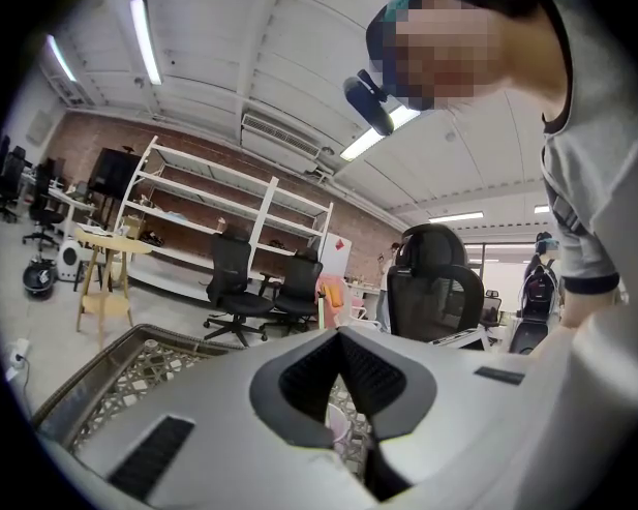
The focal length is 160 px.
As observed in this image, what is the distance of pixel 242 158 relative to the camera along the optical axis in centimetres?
222.4

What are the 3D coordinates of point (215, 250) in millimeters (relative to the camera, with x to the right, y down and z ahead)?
(-882, -33, 1221)

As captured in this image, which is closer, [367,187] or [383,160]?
[383,160]

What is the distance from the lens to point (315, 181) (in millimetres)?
2658

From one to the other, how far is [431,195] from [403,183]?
2.024 feet

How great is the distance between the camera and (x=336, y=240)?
2.354 meters

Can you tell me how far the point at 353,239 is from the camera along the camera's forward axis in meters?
3.128

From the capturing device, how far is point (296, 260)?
6.470ft

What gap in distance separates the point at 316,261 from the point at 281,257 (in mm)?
697

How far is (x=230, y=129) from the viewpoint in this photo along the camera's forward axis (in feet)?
6.467

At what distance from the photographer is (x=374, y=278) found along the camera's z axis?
11.046 ft

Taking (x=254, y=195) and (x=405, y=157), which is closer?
(x=405, y=157)

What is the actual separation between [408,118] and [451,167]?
4.098 ft

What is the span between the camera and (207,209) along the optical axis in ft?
6.606

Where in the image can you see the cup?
[336, 432]

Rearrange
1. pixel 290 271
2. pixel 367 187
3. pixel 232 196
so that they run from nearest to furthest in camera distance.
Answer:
1. pixel 290 271
2. pixel 232 196
3. pixel 367 187

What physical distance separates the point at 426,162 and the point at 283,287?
261.0 centimetres

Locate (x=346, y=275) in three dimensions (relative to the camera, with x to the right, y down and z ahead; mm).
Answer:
(556, 415, 3073)
